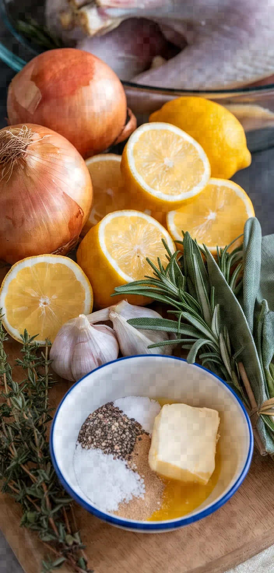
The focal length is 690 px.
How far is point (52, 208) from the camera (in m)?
0.49
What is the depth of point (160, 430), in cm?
40.8
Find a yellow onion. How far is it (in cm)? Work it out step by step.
Pixel: (71, 98)
Opposite edges: (16, 76), (135, 126)
Apparent span = sqrt((135 - 16)^2 + (126 - 76)^2) = 129 px
Actual span: about 10.5 cm
Distance = focal length * actual span / apparent span = 690 * 10.5 / 129 = 56.2 cm
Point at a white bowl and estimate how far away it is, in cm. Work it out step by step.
Pixel: (155, 387)
Opposite edges: (55, 414), (251, 436)
Apparent span = sqrt((251 - 55)^2 + (436 - 414)^2) = 197 px
Actual span: about 12.1 cm
Distance = focal length * actual span / apparent span = 690 * 12.1 / 197 = 42.4 cm
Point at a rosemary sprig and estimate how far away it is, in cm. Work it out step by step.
Pixel: (193, 306)
Opposite edges: (164, 241), (248, 404)
Apparent span = sqrt((248 - 164)^2 + (404 - 241)^2) = 183 px
Actual span: about 12.5 cm
Distance = focal length * actual span / apparent span = 690 * 12.5 / 183 = 47.1 cm
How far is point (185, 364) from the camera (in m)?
0.43
